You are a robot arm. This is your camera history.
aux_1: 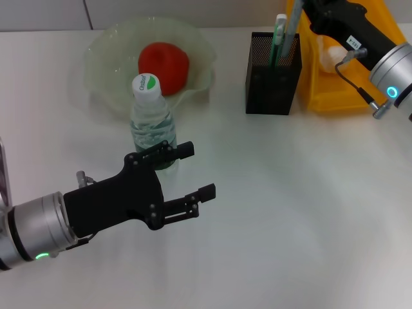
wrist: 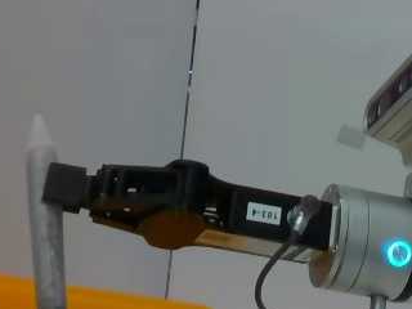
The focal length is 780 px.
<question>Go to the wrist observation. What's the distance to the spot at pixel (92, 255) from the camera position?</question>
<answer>approximately 29.6 inches</answer>
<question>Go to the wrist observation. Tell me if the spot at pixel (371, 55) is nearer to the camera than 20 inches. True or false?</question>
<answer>false</answer>
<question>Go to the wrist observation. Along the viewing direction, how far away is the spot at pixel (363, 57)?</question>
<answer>approximately 31.7 inches</answer>
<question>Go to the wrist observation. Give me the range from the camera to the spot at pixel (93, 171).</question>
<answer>approximately 29.3 inches</answer>
